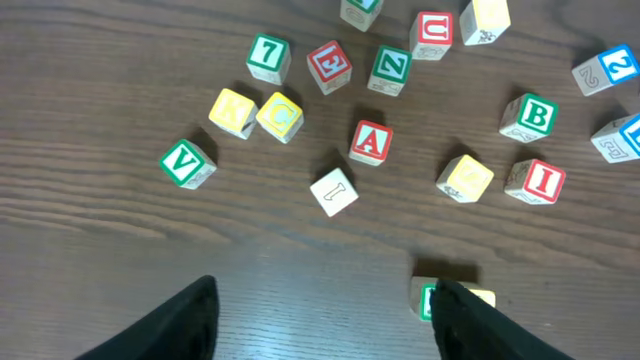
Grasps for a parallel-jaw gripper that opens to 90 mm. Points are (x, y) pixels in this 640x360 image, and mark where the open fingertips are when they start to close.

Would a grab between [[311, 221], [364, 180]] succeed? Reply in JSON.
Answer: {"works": true}

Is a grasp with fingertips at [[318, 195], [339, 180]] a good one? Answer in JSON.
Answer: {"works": false, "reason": "too_narrow"}

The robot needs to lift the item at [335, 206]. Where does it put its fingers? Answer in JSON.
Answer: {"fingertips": [[309, 210], [356, 177]]}

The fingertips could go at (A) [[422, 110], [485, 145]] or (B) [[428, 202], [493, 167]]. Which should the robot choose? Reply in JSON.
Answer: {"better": "B", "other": "misses"}

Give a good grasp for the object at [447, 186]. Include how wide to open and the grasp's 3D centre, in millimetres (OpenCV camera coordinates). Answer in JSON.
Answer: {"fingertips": [[434, 164], [482, 197]], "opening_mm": 53, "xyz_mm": [122, 0, 292]}

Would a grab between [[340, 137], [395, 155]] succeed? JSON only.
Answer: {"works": true}

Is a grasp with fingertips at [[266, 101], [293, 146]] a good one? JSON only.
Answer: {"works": false, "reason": "blocked"}

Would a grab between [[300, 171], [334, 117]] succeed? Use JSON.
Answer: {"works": false, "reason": "misses"}

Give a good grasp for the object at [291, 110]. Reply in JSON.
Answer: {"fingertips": [[268, 144], [297, 100]]}

